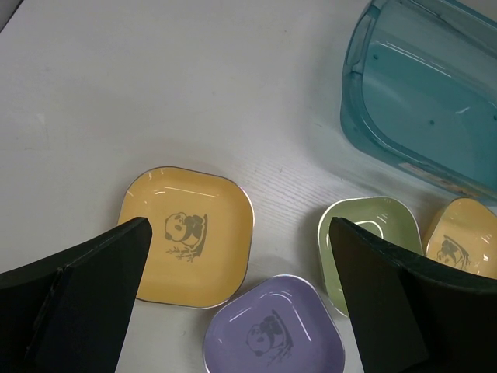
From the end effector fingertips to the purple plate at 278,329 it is 26.2 cm.
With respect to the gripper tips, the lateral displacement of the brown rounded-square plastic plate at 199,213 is 5.5 cm to the left.
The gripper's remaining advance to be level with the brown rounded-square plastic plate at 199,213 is 12.6 cm.
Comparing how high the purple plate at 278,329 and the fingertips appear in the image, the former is lower.
